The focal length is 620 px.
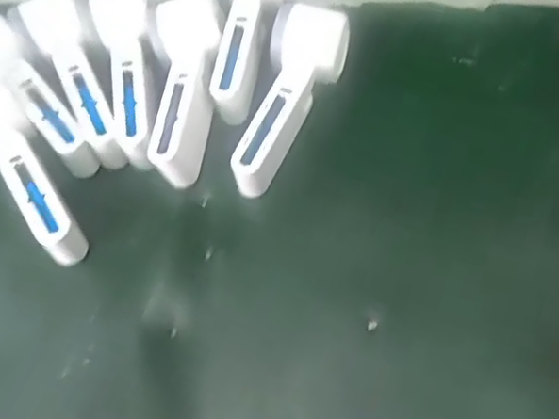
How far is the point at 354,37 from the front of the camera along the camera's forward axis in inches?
20.34

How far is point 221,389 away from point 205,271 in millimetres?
84

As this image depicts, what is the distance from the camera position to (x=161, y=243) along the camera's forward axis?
0.455m

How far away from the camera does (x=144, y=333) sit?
1.384 feet

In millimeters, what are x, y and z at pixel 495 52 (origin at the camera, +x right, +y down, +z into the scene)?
(183, -133, 512)

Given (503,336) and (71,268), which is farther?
(71,268)

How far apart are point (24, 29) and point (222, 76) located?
0.570ft

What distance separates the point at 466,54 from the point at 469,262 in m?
0.208

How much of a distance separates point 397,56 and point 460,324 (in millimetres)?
229

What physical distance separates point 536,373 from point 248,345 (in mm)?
183

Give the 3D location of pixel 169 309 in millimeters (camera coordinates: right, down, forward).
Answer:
(-73, 68, 429)

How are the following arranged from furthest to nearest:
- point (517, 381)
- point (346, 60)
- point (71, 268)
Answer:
point (346, 60) > point (71, 268) > point (517, 381)

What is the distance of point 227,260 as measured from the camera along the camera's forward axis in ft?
1.429

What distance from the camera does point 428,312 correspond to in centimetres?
39.5

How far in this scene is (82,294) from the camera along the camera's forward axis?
17.36 inches

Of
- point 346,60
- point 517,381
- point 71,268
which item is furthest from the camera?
point 346,60

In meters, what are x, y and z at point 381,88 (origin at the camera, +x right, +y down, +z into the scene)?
(0.080, -0.095, 0.483)

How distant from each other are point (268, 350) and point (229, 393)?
0.035 m

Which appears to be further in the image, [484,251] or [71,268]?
[71,268]

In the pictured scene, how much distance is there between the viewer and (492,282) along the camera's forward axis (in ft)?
1.291

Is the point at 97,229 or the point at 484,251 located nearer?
the point at 484,251

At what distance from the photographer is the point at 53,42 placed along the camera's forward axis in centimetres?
51.9

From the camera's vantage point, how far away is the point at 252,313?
16.30 inches
